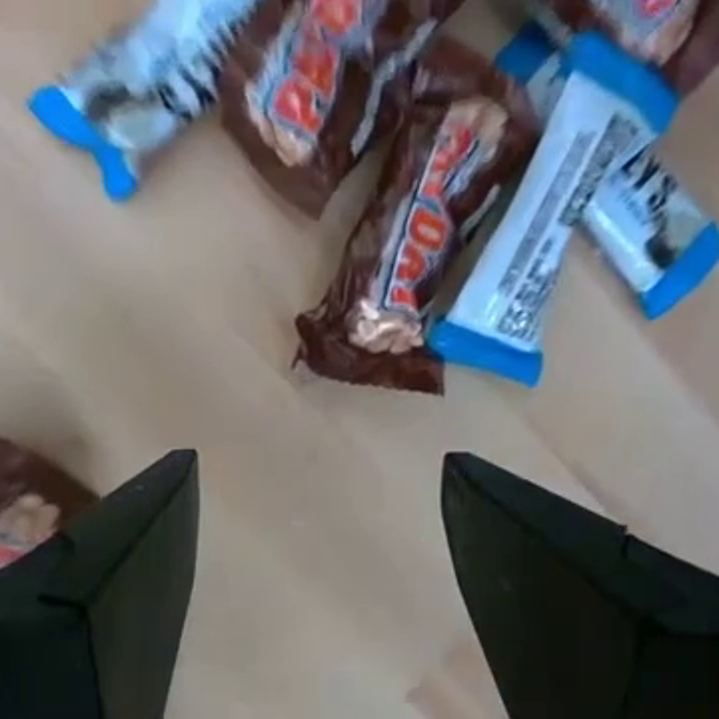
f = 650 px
Only counting the approach direction, the dark brown candy bar at (314,80) is forward of the fingertip plane by 7.2 centimetres.
Measured from the fingertips in the gripper frame, the brown PayDay candy bar at (462,148) lies 4.1 centimetres to the right, 5.1 centimetres up and 8.1 centimetres forward.
Measured in the wrist cam image, the dark brown candy bar at (314,80)'s vertical distance from the end effector's aim line is 6.7 centimetres up.
